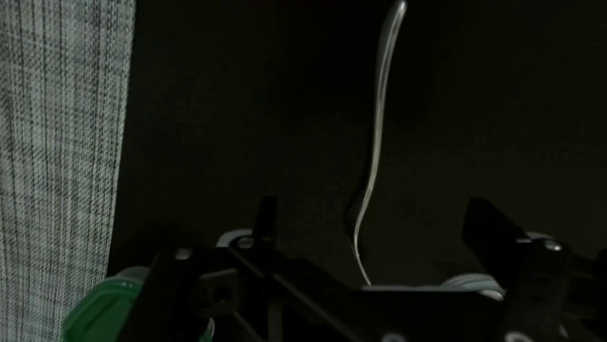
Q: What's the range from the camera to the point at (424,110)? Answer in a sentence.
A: The camera is separated from the point at (424,110) by 19.8 centimetres.
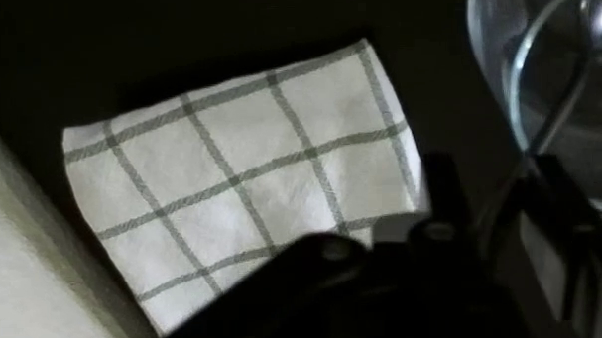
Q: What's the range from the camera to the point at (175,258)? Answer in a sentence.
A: The camera is separated from the point at (175,258) by 33.3 centimetres.
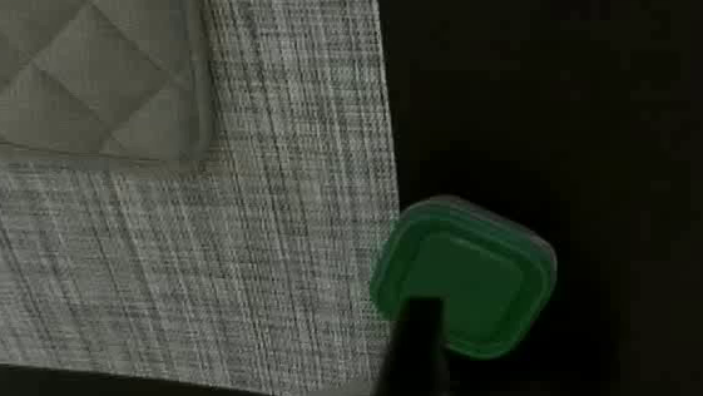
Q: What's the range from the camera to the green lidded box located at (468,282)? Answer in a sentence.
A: The camera is separated from the green lidded box located at (468,282) by 48.7 centimetres.
